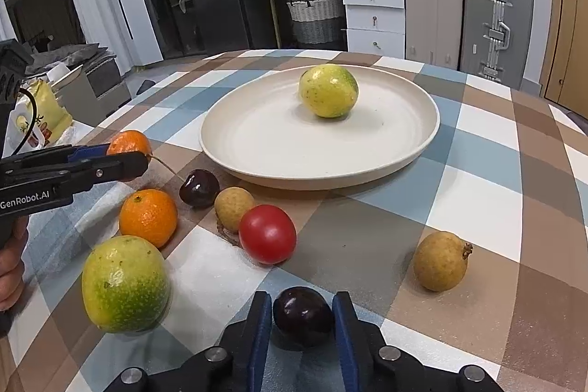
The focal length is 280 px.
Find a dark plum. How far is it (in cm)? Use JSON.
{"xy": [303, 315], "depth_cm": 11.6}
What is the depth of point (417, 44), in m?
1.25
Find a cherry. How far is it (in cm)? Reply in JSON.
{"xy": [199, 189], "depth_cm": 19.0}
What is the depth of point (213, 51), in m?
2.01
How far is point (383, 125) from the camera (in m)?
0.24
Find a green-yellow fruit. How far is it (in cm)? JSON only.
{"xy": [125, 284], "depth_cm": 11.5}
